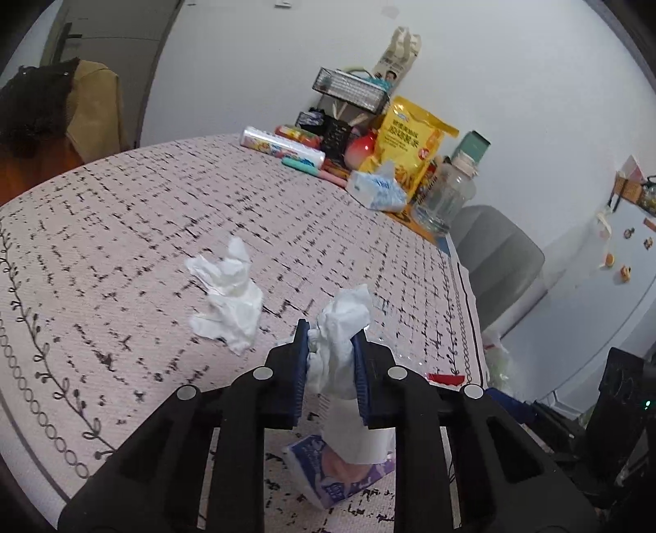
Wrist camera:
Prompt: Range to the surface at (518, 380)?
Response: Around 0.807 m

Prompt: Give an estimate of the distance between the surface at (460, 413) and the surface at (404, 268).
Response: Around 0.346 m

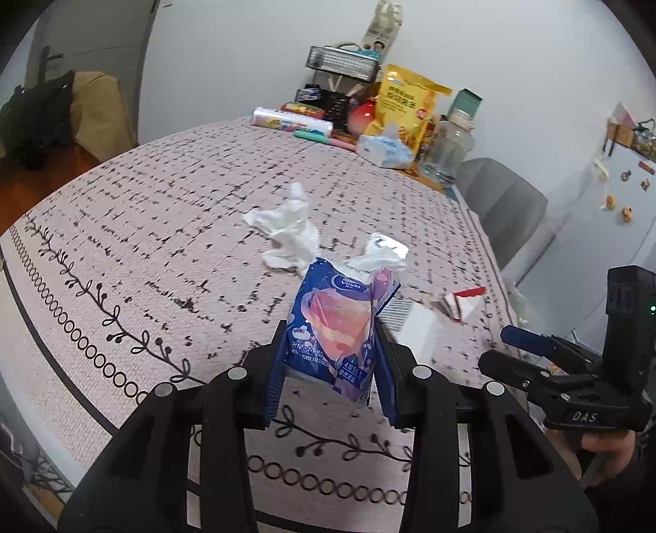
Prompt: Range to the surface at (267, 60)?
Response: Around 0.852 m

Prompt: Give an estimate of the distance between the surface at (267, 60) and the surface at (484, 400).
Response: Around 1.289 m

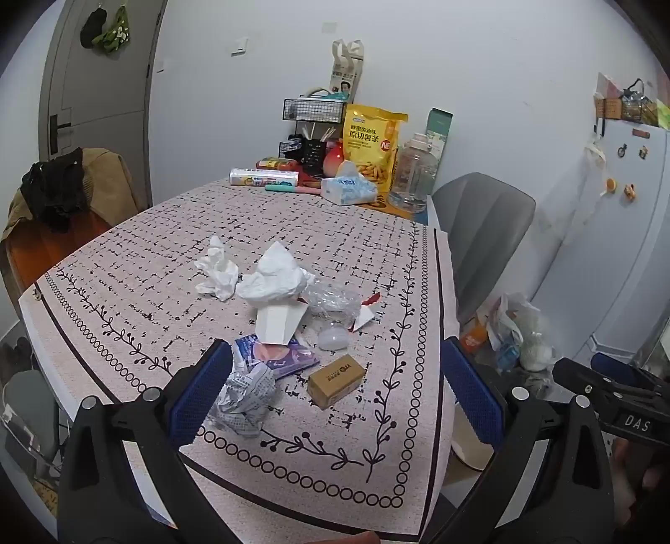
Prompt: Range to the surface at (270, 342)?
Response: Around 0.229 m

Prompt: Give an estimate of the distance between the surface at (123, 250) and the surface at (276, 310).
Response: Around 0.348 m

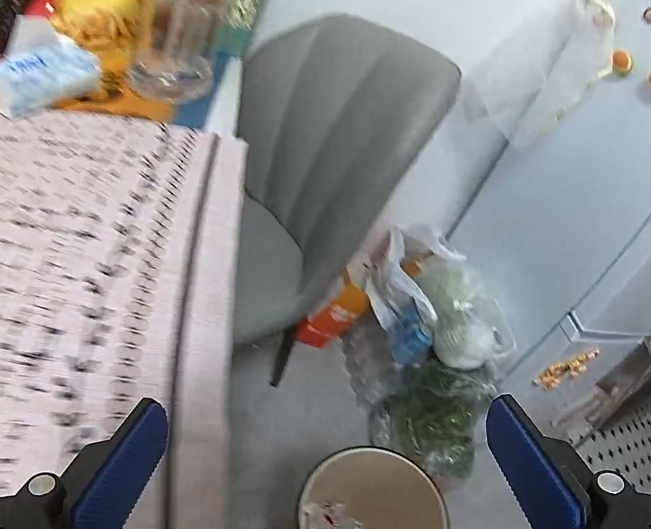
Prompt: Range to the surface at (283, 38)?
Response: Around 0.766 m

Prompt: Give an estimate of the distance between the surface at (283, 38) and the surface at (587, 260).
Response: Around 0.810 m

